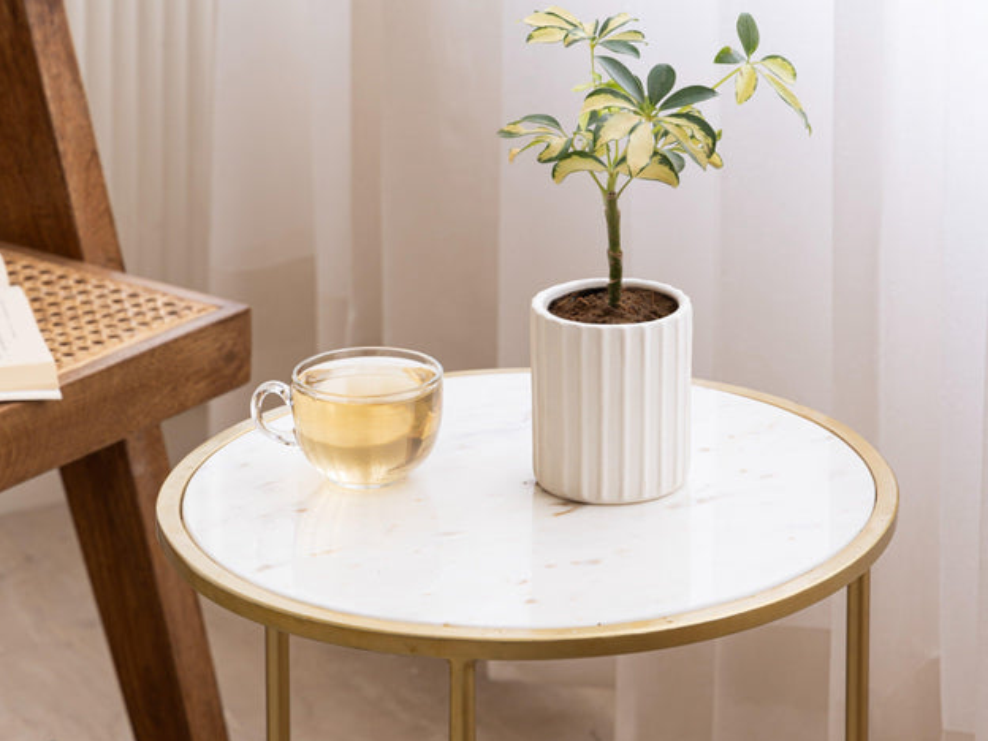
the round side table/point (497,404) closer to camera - the round side table
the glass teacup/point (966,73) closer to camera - the glass teacup
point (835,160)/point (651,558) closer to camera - point (651,558)
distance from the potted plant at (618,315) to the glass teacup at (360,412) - 0.17 m
